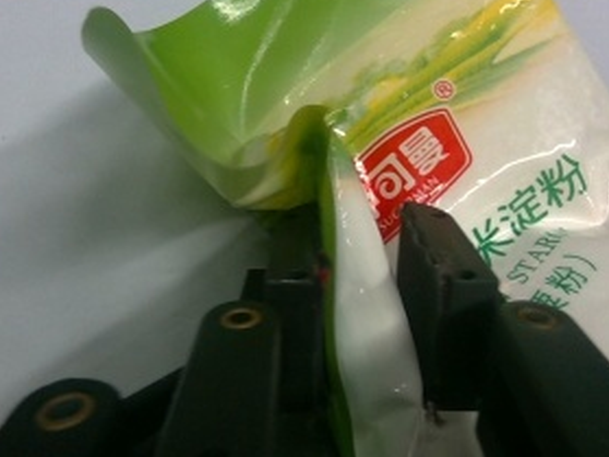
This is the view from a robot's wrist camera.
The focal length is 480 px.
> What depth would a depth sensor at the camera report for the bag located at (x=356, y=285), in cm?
8.0 cm
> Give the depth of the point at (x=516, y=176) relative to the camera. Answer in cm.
10.2 cm
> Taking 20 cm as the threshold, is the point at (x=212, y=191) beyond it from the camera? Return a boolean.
False
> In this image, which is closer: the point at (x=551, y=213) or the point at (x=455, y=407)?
The point at (x=455, y=407)
